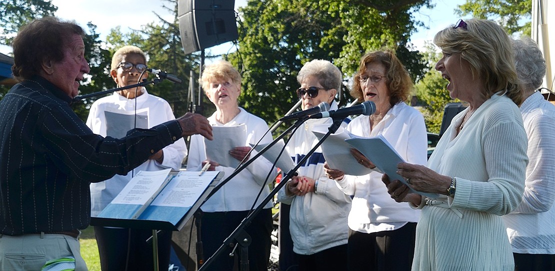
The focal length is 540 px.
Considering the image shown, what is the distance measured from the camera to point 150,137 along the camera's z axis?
8.63ft

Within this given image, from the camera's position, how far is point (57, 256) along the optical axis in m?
2.53

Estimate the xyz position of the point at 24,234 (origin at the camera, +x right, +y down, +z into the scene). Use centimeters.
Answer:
(-119, 47, 253)

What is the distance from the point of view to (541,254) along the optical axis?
2830mm

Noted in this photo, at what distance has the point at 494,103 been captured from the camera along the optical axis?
2350 millimetres

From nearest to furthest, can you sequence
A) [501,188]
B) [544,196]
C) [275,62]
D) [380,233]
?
[501,188] < [544,196] < [380,233] < [275,62]

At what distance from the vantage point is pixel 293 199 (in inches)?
166

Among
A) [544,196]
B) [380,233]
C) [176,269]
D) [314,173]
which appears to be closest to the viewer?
[544,196]

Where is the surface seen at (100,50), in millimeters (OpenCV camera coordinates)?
(-7363, -3562, 22469)

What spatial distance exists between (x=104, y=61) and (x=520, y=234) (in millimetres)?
21780

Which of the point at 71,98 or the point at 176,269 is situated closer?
the point at 71,98

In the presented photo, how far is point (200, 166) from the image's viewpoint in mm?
4289

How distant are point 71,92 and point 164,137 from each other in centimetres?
56

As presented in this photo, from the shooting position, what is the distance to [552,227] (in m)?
2.88

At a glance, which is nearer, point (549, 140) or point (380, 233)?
point (549, 140)

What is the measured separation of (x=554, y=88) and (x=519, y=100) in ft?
10.7

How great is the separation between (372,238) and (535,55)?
1502 mm

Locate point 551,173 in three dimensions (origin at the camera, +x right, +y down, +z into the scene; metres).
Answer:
(1.40, 0.19, 2.76)

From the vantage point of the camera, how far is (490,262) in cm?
232

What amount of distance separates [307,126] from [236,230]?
5.97 ft

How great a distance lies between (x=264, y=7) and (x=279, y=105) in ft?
19.4

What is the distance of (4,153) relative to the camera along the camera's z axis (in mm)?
2529

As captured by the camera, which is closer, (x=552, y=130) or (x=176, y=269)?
(x=552, y=130)
